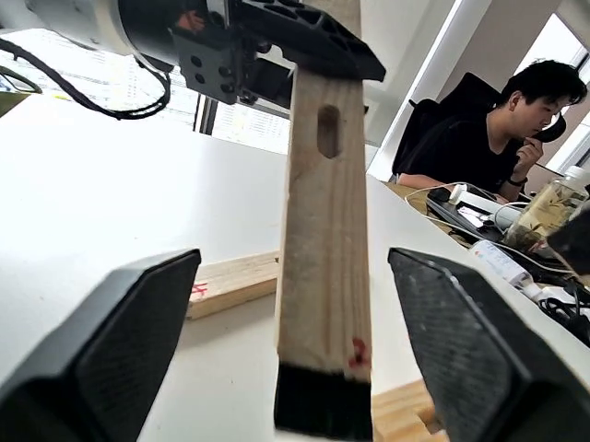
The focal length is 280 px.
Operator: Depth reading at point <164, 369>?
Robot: 7.9 cm
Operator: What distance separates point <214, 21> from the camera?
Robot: 13.2 cm
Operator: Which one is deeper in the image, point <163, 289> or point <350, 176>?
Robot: point <350, 176>
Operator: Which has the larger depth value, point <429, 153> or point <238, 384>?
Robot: point <429, 153>
